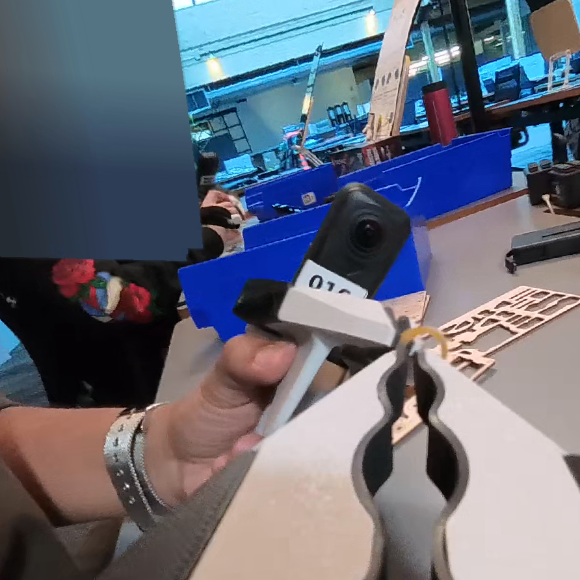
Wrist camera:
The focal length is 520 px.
estimated depth of pixel (51, 424) (cm): 35
distance from camera to pixel (214, 440) (cm): 26
distance from pixel (575, 466) to pixel (51, 424) (cm): 33
more distant of pixel (132, 323) / pixel (575, 466): pixel (132, 323)
distance between pixel (579, 436) and pixel (532, 556) (cm): 24
pixel (391, 116) range from camera (cm): 135
pixel (532, 556) depth value (cm): 6
pixel (579, 436) camera depth (cm): 26
